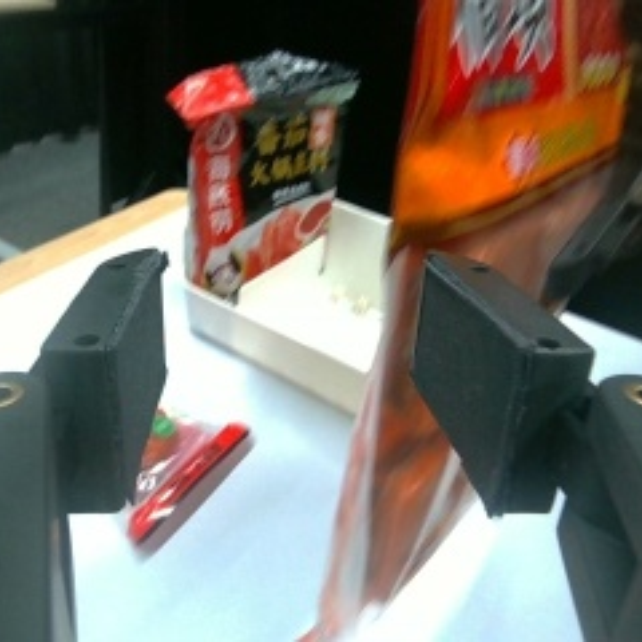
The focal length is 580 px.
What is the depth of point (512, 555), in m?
0.339
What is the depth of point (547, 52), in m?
0.157
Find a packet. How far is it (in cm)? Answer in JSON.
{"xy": [263, 105], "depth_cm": 39.8}
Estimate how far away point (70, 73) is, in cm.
254.7
